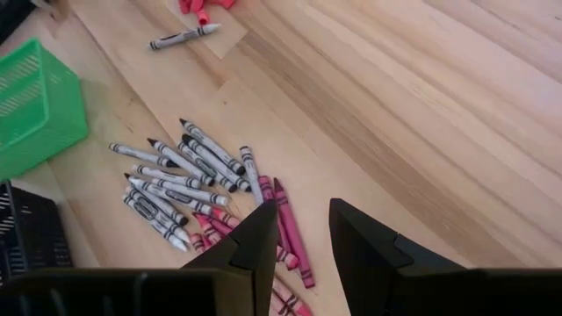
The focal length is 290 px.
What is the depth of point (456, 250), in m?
0.203
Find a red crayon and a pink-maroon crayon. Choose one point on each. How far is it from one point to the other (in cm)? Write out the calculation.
Red crayon: pixel (212, 233), depth ≈ 24.3 cm
Pink-maroon crayon: pixel (285, 211), depth ≈ 23.7 cm
Difference across the image ≈ 6.6 cm
Depth difference = 24.3 - 23.7 = 0.6 cm
Total distance = √(difference across the image² + depth difference²) = √(6.6² + 0.6²) = 6.6 cm
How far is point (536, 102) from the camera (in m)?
0.209
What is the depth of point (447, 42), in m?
0.237
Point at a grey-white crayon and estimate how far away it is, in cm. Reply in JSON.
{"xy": [194, 131], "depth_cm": 28.0}
